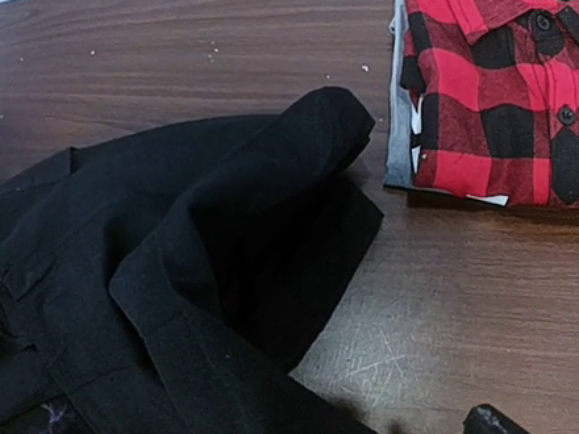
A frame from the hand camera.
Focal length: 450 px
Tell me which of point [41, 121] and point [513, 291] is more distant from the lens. point [41, 121]
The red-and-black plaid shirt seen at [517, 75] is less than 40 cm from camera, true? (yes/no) yes
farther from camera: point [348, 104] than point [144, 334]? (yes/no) yes
